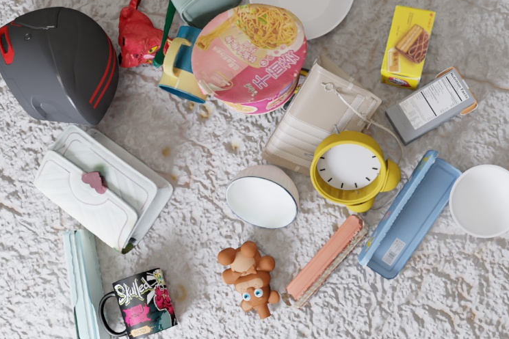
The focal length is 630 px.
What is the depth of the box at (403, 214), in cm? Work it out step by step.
Edge pixels: (446, 162), (374, 271)
Real size ~ 20.2 cm
Size in pixels = sqrt((446 - 374)**2 + (271 - 162)**2) = 131 px
Depth = focal length * real size / size in pixels = 630 * 20.2 / 131 = 97.1 cm
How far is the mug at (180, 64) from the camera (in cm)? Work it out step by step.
Edge pixels: (182, 25), (182, 98)
Real size ~ 12.0 cm
Size in pixels = 98 - 25 = 73 px
Depth = focal length * real size / size in pixels = 630 * 12.0 / 73 = 103.6 cm
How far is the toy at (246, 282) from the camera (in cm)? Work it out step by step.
Edge pixels: (224, 248), (269, 316)
Real size ~ 13.1 cm
Size in pixels = sqrt((269 - 224)**2 + (316 - 248)**2) = 82 px
Depth = focal length * real size / size in pixels = 630 * 13.1 / 82 = 100.6 cm
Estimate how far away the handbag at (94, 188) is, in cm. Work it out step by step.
Edge pixels: (50, 148), (153, 223)
Real size ~ 21.3 cm
Size in pixels = sqrt((153 - 50)**2 + (223 - 148)**2) = 127 px
Depth = focal length * real size / size in pixels = 630 * 21.3 / 127 = 105.7 cm
